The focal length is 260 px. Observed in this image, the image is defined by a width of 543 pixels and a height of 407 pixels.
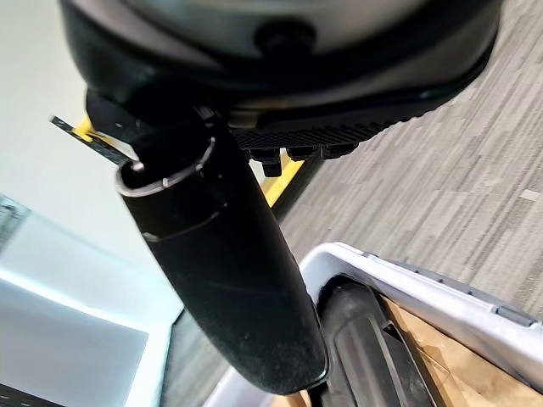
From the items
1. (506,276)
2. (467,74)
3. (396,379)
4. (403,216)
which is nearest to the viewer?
(467,74)

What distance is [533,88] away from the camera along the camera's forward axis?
31.32 inches

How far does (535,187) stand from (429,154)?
0.378 metres

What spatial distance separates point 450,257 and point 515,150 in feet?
1.243

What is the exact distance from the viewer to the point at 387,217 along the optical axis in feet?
3.202

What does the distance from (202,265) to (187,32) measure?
4.6 centimetres

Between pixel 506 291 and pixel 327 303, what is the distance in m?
0.482

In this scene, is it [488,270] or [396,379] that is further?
[488,270]

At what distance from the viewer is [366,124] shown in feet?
0.205

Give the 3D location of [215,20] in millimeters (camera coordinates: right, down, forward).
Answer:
(-9, -31, 41)

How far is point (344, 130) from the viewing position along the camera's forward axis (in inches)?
2.56

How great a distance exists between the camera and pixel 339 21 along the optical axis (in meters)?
0.041

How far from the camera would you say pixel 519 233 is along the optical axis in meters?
0.625

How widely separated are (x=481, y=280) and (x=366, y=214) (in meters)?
0.478

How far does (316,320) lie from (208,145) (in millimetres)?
61

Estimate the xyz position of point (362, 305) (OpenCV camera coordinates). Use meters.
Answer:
(0.131, 0.130, 0.359)

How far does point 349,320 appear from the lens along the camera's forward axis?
364mm

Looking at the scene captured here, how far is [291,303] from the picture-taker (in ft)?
0.221

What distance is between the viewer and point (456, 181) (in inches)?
33.08

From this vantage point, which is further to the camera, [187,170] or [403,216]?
[403,216]

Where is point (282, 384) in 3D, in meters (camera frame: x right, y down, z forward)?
(0.004, 0.051, 0.076)

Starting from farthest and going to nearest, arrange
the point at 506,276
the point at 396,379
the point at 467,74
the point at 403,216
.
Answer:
the point at 403,216
the point at 506,276
the point at 396,379
the point at 467,74

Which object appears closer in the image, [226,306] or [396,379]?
[226,306]
